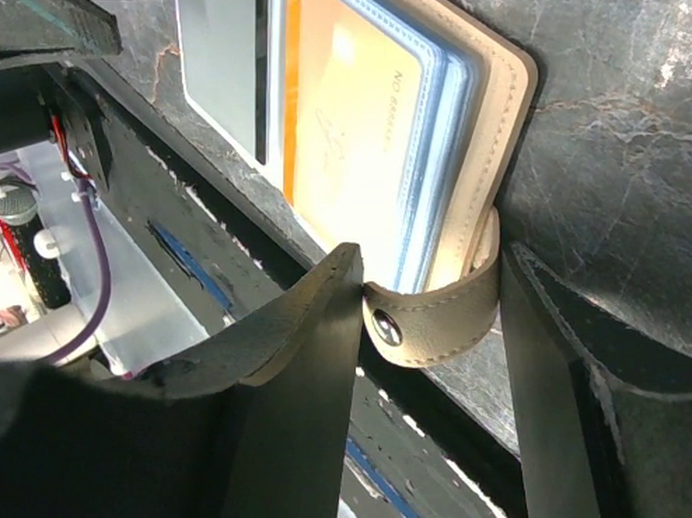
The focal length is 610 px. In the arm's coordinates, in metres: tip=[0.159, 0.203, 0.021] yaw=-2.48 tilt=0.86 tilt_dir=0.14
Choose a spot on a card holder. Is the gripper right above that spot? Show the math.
Card holder: at (441, 318)
Going straight down, the gripper lands at: (452, 242)
Offset right in the picture ~ 0.015 m
Offset up in the picture ~ -0.004 m
Picture right, in the arm's axes = (cos(yaw), sin(yaw)) = (cos(-2.48), sin(-2.48)) = (-0.789, -0.614)
Picture up, in the arm's axes = (-sin(yaw), cos(yaw)) = (0.614, -0.789)
Move = offset right * picture right + offset up * picture up = 0.015 * (-0.789, -0.614) + (-0.004) * (0.614, -0.789) = (-0.014, -0.006) m
New position = tip + move = (0.159, 0.203) + (-0.014, -0.006) = (0.145, 0.197) m
Length of the move = sqrt((-0.014)**2 + (-0.006)**2) = 0.015 m
Lined up (within 0.02 m)? 0.015 < 0.02, so yes
